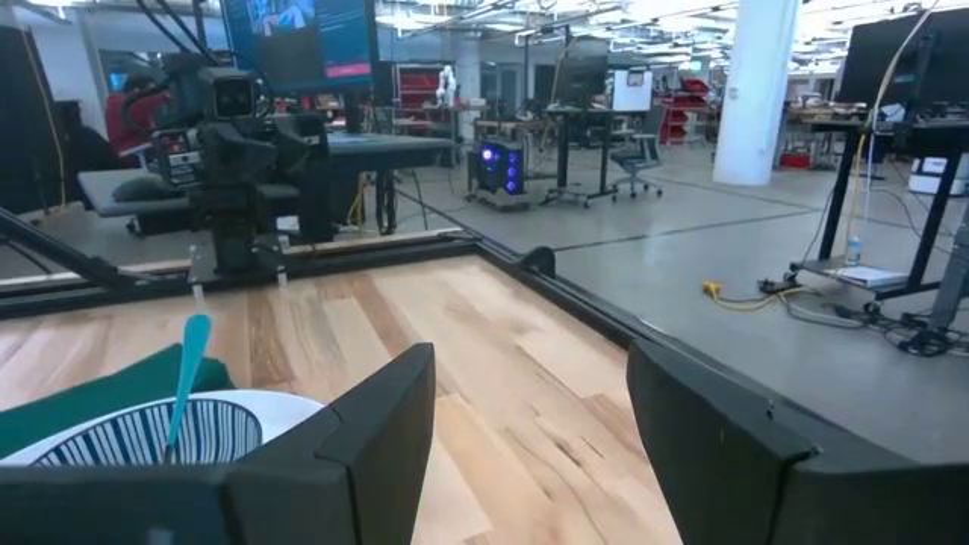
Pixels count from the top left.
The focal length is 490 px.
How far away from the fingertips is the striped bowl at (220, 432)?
28.7 cm
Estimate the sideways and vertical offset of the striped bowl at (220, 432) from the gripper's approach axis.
Left by 18.2 cm; down by 15.0 cm
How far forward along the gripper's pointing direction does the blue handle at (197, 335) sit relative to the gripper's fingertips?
21.1 cm
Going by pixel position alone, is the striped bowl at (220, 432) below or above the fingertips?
Below
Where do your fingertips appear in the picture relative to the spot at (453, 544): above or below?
Above
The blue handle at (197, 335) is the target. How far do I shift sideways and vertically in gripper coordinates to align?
Left by 21.4 cm; down by 10.5 cm
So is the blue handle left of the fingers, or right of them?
Left
